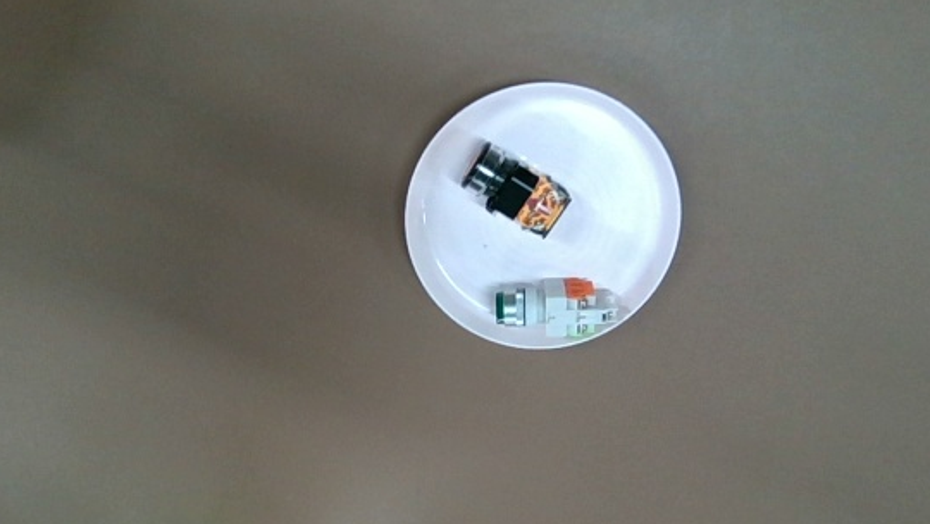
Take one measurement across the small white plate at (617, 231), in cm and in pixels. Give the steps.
True span ~ 18.5 cm
Opposite edges: (405, 216), (679, 216)
Apparent span = 679 - 405 = 274 px
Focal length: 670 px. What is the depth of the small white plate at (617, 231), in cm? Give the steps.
Distance = focal length * true span / apparent span = 670 * 18.5 / 274 = 45.2 cm
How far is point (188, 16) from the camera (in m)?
0.436
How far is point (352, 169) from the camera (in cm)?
46.5
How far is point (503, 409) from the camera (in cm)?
52.7
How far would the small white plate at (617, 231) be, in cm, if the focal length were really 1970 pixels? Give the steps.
Distance = focal length * true span / apparent span = 1970 * 18.5 / 274 = 133.0 cm
